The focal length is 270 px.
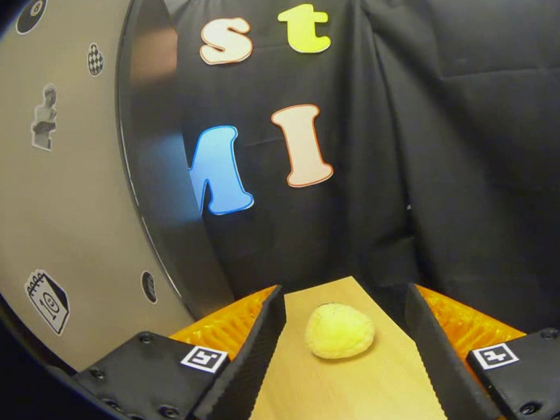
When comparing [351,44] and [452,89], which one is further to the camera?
[351,44]

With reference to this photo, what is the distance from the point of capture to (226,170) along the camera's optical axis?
77.7cm

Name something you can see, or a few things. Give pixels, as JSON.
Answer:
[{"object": "table", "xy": [341, 405]}]

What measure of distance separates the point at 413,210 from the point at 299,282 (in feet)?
1.60

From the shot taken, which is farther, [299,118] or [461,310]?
[299,118]

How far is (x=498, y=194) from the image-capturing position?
485 millimetres

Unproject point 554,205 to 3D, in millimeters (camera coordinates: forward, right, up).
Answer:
(340, 620, -12)

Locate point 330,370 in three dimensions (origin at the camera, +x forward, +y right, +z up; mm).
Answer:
(433, 76, -379)

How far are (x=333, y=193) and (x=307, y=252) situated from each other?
0.25 metres

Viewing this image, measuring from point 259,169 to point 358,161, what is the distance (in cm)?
33.6

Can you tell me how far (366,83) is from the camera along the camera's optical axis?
762 mm

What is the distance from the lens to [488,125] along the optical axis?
45.4cm

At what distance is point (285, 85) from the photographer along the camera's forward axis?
775 mm

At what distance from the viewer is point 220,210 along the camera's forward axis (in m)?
0.79

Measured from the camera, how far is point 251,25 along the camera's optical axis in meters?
0.70

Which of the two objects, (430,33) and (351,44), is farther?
(351,44)

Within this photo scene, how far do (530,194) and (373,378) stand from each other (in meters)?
0.59

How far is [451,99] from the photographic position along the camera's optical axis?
1.737 ft
